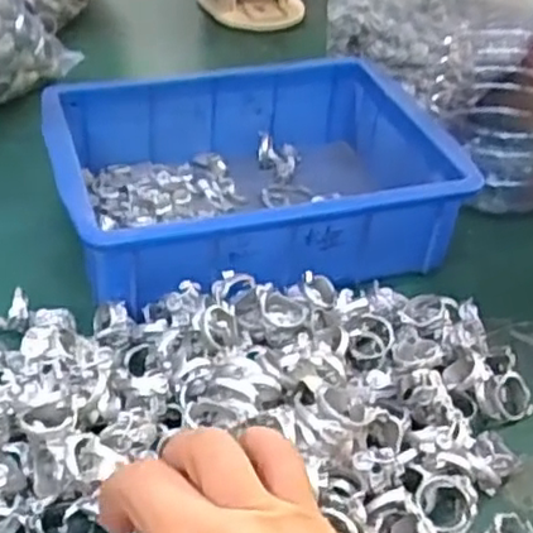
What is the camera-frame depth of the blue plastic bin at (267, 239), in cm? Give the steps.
Edges: (60, 201), (471, 159)
True span parallel to the image plane: about 27.2 cm
Apparent span = sqrt((471 - 60)^2 + (201 - 159)^2) = 413 px
Focal length: about 790 px
Depth = focal length * true span / apparent span = 790 * 27.2 / 413 = 52.0 cm
